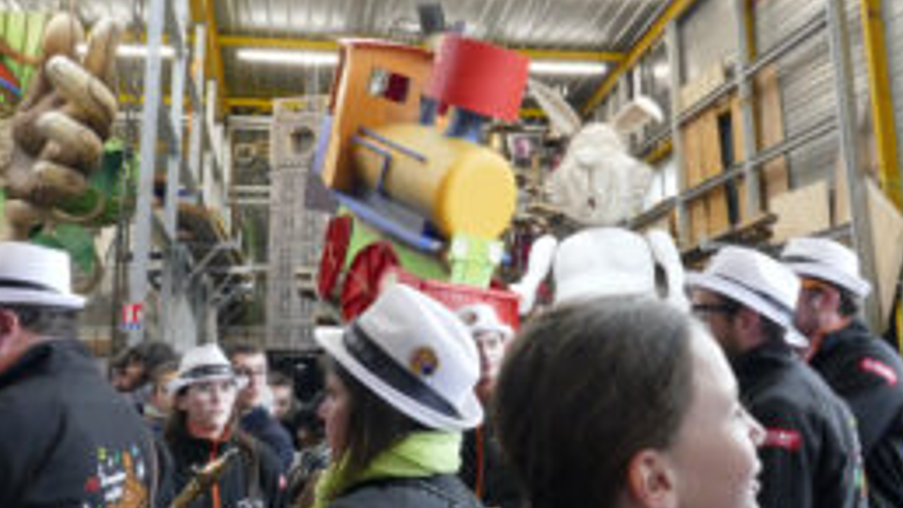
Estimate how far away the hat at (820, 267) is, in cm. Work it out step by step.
Edge pixels: (780, 251), (871, 287)
Real size ≈ 26.8 cm
Size in the image = √((871 − 780)² + (287 − 251)²) = 98 px
Focal length ≈ 970 px
Depth = focal length × real size ÷ size in the image = 970 × 26.8 ÷ 98 = 265.3 cm
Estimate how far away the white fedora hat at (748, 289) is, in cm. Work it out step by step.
Edge pixels: (689, 275), (807, 344)
Real size ≈ 30.3 cm
Size in the image = √((807 − 689)² + (344 − 275)²) = 137 px
Depth = focal length × real size ÷ size in the image = 970 × 30.3 ÷ 137 = 214.5 cm
